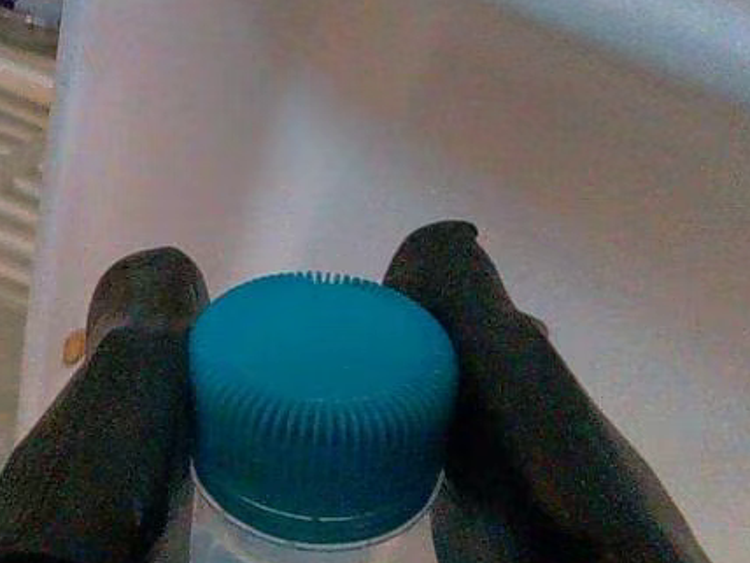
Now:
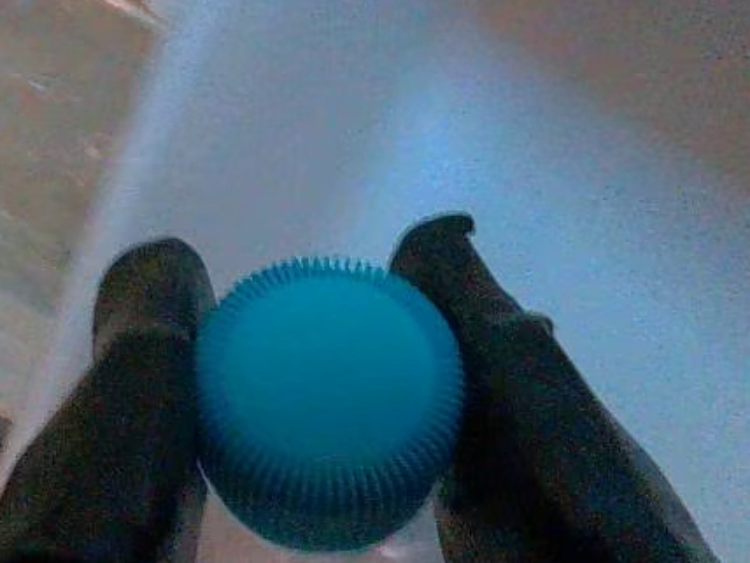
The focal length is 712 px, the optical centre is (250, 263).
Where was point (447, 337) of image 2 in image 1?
on the gripper
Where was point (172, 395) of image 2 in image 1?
on the gripper
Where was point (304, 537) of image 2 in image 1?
on the gripper
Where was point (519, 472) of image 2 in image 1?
on the gripper
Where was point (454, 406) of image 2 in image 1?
on the gripper
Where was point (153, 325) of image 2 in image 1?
on the gripper
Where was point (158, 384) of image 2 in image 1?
on the gripper
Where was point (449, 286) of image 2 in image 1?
on the gripper
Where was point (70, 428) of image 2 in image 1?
on the gripper
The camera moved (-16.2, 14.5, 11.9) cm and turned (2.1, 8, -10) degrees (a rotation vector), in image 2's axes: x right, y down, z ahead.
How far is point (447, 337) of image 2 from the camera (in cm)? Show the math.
Same point in image 1: it moves with the camera, so can't triangulate
Depth: about 7.6 cm
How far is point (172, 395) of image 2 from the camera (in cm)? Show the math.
Same point in image 1: it moves with the camera, so can't triangulate
Depth: about 6.8 cm
